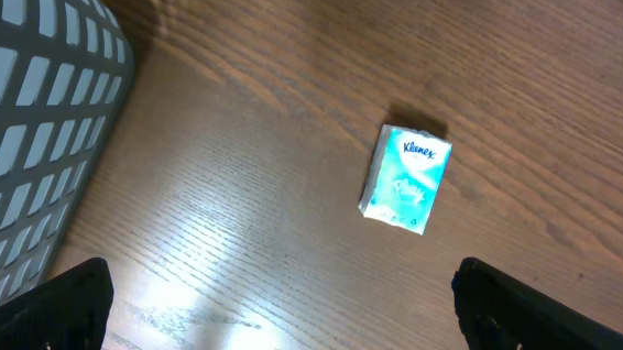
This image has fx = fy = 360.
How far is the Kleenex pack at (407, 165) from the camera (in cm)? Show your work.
Actual size ~ 7.6 cm
Endpoints: (389, 223), (419, 130)
Size in pixels = sqrt((419 - 389)**2 + (223 - 130)**2) = 98 px
Depth = focal length * actual size / size in pixels = 360 * 7.6 / 98 = 27.9 cm
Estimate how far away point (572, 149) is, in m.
0.297
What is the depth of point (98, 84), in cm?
22.8
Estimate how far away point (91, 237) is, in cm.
32.3
